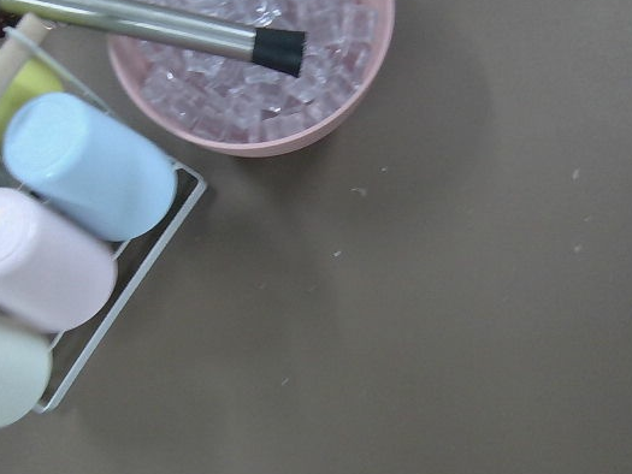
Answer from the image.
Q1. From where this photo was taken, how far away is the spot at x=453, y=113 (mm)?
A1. 455 mm.

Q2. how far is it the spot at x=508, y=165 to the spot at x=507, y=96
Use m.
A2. 0.06 m.

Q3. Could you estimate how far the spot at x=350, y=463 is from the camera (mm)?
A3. 406 mm.

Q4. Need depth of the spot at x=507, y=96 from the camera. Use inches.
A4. 18 in.

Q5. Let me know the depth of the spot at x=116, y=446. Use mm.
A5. 421 mm.

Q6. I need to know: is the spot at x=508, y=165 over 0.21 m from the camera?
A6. Yes.

